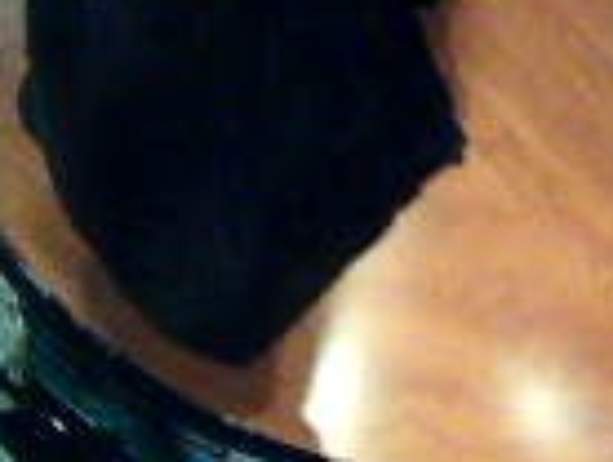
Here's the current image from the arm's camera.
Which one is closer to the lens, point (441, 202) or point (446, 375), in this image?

point (441, 202)

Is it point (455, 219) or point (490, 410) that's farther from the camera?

point (490, 410)

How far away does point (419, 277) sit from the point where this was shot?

268 mm

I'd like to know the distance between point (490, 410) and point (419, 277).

177 mm

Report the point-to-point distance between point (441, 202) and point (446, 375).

166 mm

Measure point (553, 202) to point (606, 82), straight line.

132 mm

